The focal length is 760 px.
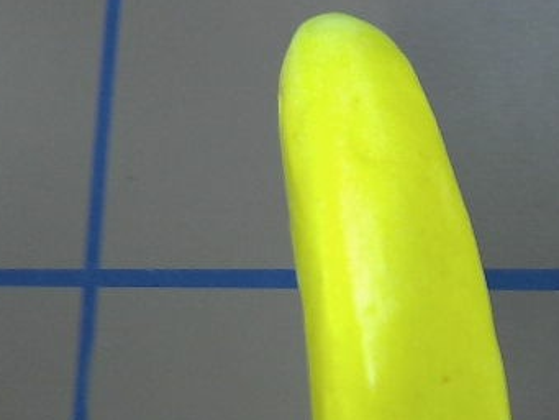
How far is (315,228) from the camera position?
0.135 m

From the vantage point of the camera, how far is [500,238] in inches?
13.98

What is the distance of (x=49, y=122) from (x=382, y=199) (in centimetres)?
38.2

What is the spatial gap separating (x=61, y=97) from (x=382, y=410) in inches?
15.83

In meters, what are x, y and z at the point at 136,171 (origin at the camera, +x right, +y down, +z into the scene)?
(-0.081, -0.021, 0.446)

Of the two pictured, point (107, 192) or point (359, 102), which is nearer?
point (359, 102)

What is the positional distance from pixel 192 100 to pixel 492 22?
0.169 m

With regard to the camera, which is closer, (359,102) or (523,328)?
(359,102)

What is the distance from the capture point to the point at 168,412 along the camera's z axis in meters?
0.409

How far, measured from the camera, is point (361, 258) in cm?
12.7

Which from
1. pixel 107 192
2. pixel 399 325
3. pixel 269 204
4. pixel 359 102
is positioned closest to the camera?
pixel 399 325

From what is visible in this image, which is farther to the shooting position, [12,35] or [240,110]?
[12,35]

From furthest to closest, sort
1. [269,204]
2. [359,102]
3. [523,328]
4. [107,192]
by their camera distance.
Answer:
[107,192], [269,204], [523,328], [359,102]

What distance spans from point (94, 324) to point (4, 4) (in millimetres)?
219

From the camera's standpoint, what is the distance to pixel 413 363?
0.119 m

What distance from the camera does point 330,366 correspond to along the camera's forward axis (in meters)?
0.123

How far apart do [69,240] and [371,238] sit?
354 millimetres

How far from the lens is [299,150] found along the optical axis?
0.146 metres

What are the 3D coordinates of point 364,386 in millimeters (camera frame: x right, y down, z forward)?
(14, 28, 118)

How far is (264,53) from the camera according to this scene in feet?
1.400

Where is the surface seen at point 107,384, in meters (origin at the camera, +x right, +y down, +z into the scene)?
(-0.097, 0.098, 0.428)

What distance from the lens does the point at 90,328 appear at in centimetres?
43.9

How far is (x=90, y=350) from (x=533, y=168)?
0.861ft
